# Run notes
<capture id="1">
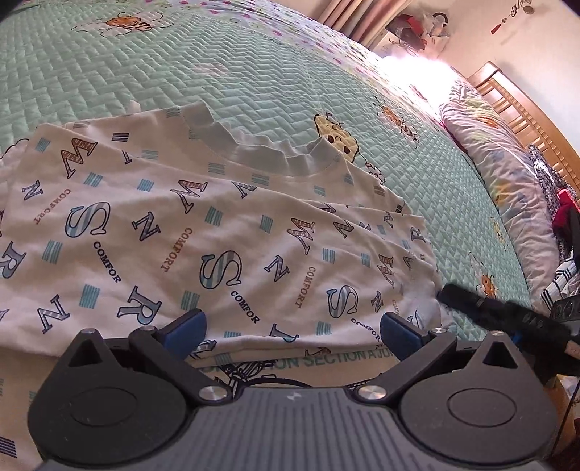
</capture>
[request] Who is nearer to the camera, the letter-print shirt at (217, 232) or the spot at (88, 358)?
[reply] The spot at (88, 358)
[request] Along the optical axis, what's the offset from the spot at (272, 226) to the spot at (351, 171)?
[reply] 8.8 cm
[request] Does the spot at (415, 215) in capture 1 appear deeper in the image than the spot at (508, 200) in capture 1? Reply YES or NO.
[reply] NO
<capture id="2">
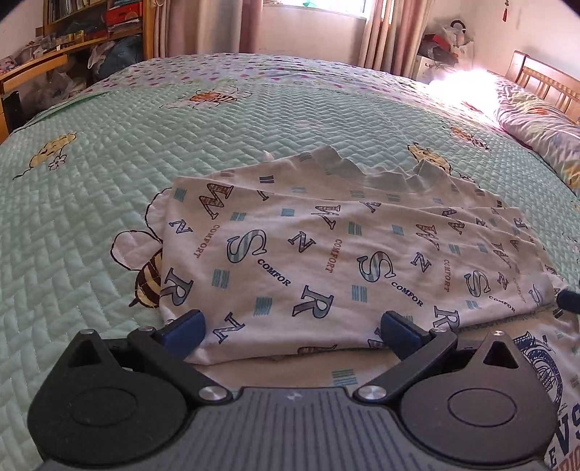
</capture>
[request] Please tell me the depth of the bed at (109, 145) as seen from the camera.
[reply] 28.4 cm
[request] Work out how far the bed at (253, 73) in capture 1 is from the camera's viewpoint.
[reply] 32.1 cm
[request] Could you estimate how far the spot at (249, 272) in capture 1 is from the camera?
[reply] 16.5 cm
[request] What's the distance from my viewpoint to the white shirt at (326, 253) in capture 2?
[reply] 18.0 cm
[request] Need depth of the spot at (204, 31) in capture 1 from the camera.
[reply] 33.9 cm
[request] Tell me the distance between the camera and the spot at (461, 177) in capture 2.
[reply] 32.2 cm
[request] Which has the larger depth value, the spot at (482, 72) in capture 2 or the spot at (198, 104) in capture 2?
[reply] The spot at (482, 72) in capture 2
